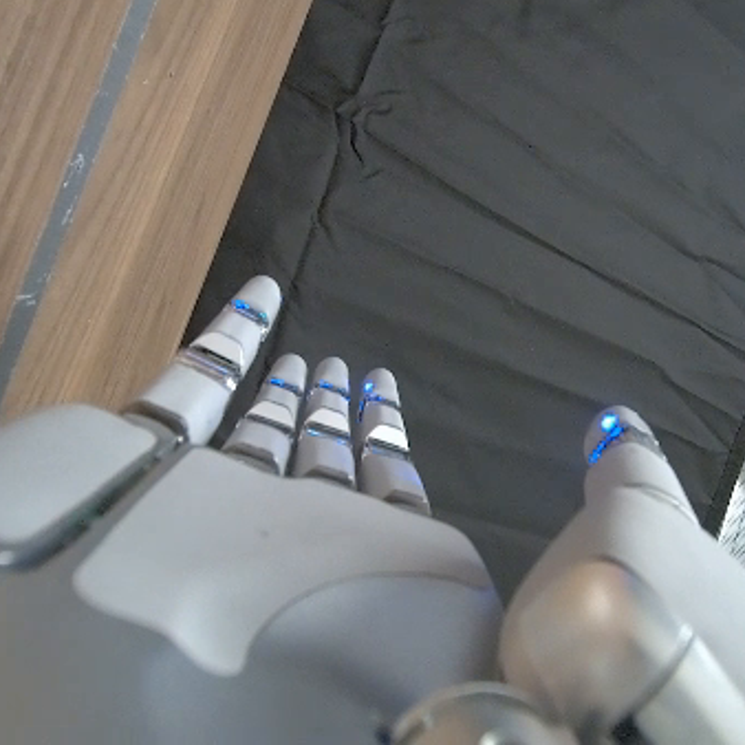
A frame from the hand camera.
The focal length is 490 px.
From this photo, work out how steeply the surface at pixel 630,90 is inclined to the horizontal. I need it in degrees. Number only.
85
